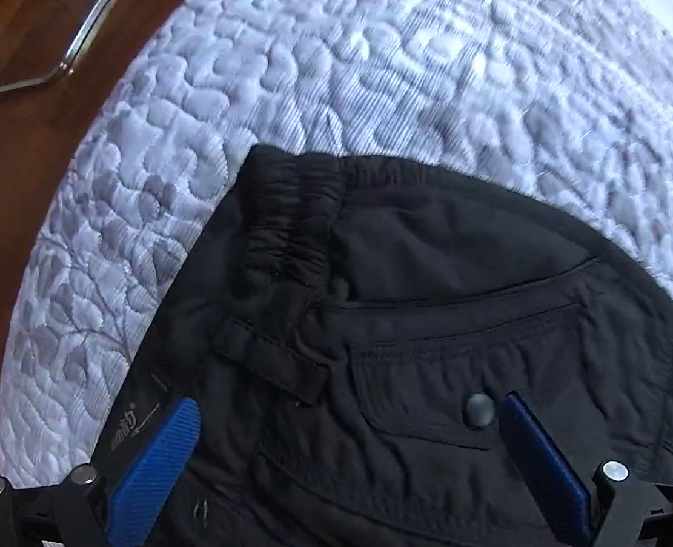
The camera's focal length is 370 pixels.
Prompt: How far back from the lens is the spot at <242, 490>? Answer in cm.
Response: Somewhere near 14.2 cm.

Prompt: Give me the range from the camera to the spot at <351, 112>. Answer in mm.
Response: Estimated at 184 mm.

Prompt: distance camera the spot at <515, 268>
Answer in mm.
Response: Approximately 161 mm.

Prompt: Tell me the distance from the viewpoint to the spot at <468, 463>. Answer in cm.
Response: That's 13.6 cm.

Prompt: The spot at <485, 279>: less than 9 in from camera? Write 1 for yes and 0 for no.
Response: 1

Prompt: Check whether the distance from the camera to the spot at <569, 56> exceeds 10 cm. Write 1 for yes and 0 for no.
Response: 1

